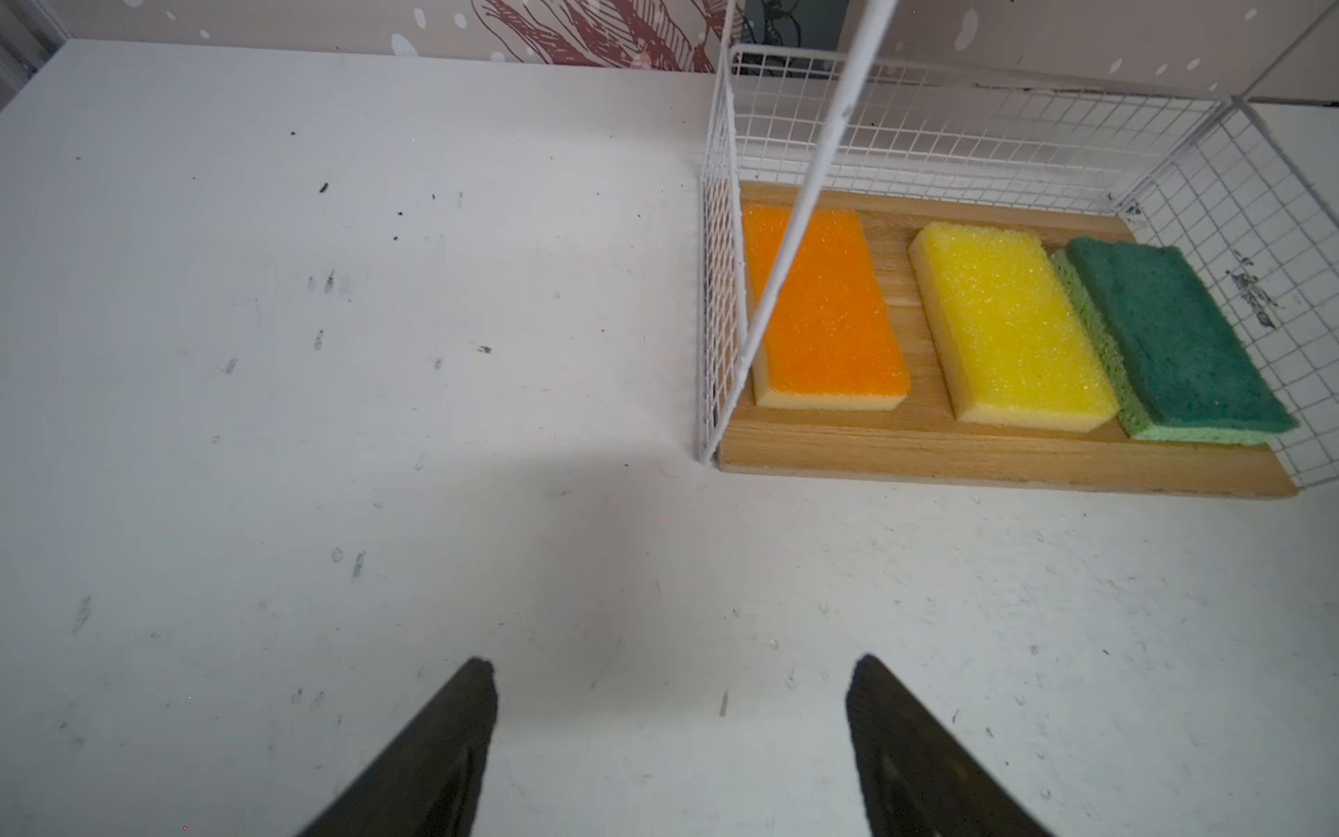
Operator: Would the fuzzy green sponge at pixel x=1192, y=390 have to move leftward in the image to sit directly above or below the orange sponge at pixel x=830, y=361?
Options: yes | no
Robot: yes
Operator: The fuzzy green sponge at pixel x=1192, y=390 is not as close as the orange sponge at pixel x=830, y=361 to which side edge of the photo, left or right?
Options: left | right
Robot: left
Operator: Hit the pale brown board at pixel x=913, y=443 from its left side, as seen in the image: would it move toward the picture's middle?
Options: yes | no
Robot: no
